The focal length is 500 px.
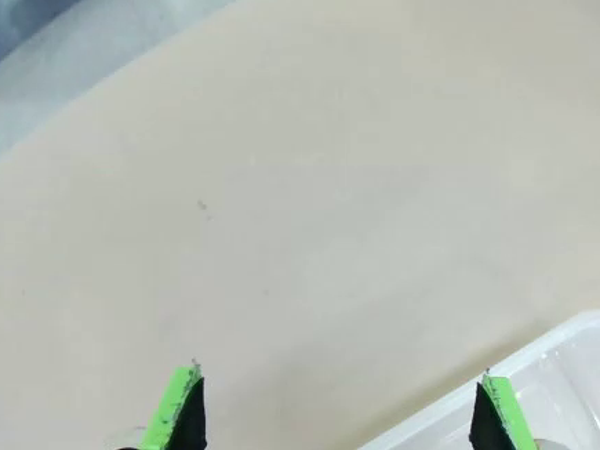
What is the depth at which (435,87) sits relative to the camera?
1.299 ft

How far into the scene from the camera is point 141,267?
0.395 meters

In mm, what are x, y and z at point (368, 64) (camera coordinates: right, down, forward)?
(57, -136, 407)

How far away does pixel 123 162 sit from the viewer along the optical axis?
416mm

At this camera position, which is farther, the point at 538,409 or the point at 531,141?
the point at 531,141

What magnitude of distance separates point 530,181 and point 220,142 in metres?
0.255

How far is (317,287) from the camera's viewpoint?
0.375m

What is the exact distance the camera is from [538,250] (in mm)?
361

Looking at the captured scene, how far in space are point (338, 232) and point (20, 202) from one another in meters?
0.299

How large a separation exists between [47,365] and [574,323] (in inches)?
17.41

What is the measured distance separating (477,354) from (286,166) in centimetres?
20.9

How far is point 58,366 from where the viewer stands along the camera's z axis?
38.7cm

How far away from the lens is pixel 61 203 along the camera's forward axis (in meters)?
0.416

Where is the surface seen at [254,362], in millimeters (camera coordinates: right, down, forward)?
(-35, 104, 369)

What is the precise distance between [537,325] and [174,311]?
285 millimetres

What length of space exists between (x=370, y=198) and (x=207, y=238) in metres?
0.132

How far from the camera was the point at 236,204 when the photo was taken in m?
0.395

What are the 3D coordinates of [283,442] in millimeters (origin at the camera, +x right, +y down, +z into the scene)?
(-13, 164, 355)

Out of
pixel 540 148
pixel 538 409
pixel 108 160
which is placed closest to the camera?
pixel 538 409

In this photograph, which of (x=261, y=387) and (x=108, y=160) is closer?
(x=261, y=387)

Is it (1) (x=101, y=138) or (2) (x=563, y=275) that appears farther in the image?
(1) (x=101, y=138)

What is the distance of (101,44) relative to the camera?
1.420 metres

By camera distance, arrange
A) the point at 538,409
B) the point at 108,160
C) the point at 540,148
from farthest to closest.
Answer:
the point at 108,160 > the point at 540,148 > the point at 538,409
